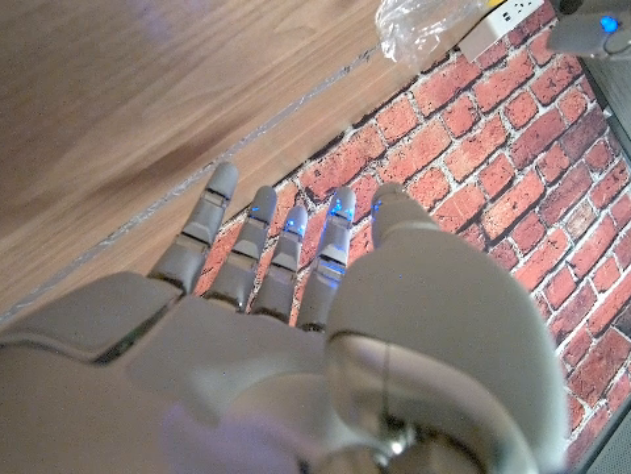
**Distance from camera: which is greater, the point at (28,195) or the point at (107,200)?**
the point at (107,200)

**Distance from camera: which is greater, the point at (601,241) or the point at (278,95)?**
the point at (601,241)

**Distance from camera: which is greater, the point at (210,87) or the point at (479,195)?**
the point at (479,195)

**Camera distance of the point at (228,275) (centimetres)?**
11.8 centimeters

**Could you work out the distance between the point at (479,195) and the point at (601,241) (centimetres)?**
35.8 centimeters

